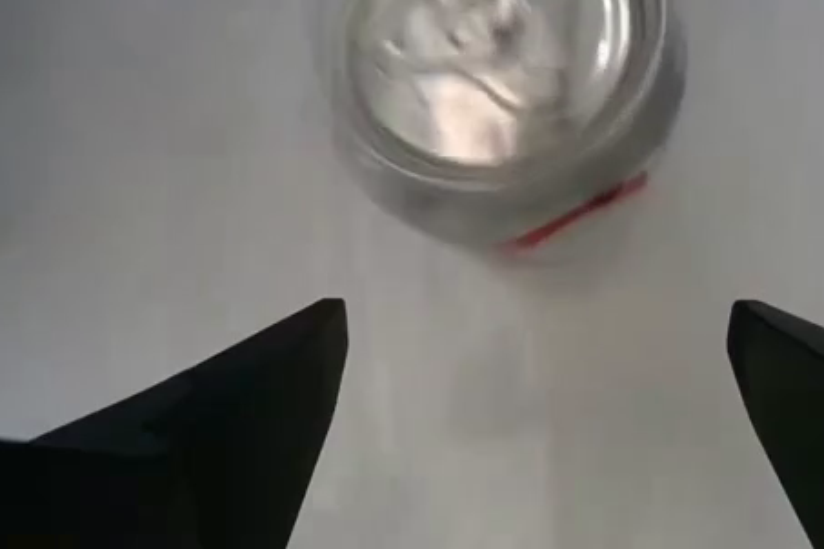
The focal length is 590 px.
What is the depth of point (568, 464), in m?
0.200
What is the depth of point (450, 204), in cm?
22.4
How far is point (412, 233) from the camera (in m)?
0.225
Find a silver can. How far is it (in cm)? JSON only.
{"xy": [508, 48], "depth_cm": 23.0}
